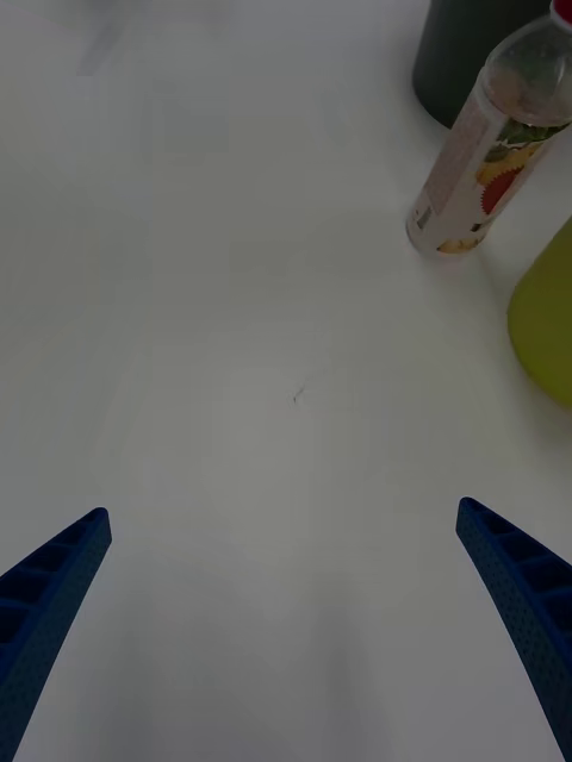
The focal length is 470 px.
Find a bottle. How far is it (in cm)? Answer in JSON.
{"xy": [491, 149], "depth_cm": 30.7}
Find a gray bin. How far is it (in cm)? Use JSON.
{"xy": [468, 54], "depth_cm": 41.1}
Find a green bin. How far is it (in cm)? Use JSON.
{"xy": [547, 323], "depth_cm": 34.4}
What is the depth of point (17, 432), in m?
0.316
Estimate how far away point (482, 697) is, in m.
0.300
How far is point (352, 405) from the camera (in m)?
0.357
